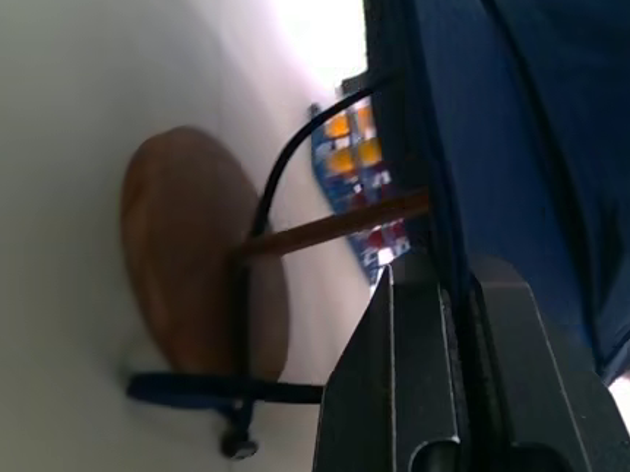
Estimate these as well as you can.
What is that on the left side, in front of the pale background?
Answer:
A brown oval object
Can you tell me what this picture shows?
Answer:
It shows a blurry close-up of dark blue material on the right, a brown oval shape with thin bars on the left, and a colorful patterned item behind, with dark gripper jaws at the bottom.
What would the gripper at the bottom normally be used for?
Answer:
It is used for grasping and holding objects.
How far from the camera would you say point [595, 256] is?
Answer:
The depth is 18.4 centimetres.
